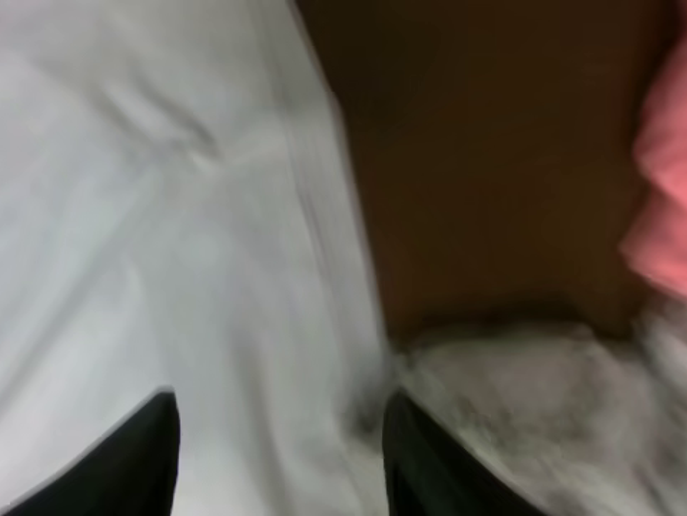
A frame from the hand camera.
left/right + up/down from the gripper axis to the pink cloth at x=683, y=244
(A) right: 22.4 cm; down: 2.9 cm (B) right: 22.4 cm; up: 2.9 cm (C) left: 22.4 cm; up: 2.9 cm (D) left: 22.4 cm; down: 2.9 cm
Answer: (A)
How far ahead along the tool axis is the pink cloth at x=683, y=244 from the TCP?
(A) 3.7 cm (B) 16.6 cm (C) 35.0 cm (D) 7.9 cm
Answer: (B)
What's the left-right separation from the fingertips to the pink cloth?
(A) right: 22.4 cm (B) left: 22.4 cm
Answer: (A)
